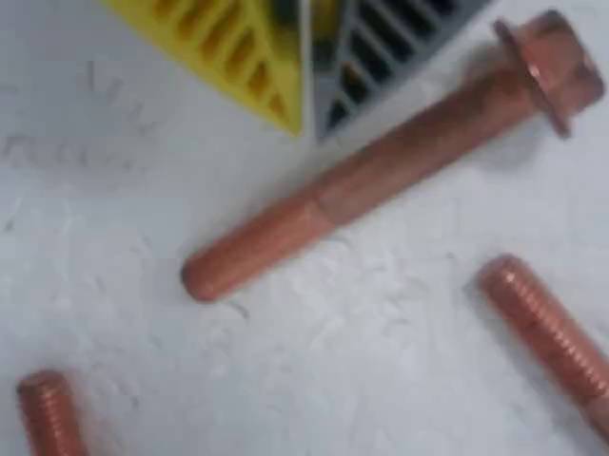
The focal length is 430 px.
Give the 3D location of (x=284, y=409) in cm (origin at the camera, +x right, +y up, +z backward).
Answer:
(-0.3, -6.2, -14.4)

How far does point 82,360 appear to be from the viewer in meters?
0.15

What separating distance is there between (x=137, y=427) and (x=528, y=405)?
5.12 inches

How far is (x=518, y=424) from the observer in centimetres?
14.0

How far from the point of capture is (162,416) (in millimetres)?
148

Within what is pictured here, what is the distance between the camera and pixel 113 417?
0.15m

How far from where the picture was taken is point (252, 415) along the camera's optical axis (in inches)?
5.70

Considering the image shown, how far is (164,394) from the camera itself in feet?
0.49

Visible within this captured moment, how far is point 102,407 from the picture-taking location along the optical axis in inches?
5.76

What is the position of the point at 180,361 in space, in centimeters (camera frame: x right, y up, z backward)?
(-3.9, -4.8, -15.0)

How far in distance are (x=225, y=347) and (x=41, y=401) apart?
61 mm

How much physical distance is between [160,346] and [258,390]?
1.47 inches

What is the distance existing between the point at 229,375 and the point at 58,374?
0.189 feet

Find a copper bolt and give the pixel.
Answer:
[381, 161]

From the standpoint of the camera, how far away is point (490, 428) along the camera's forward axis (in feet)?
0.46
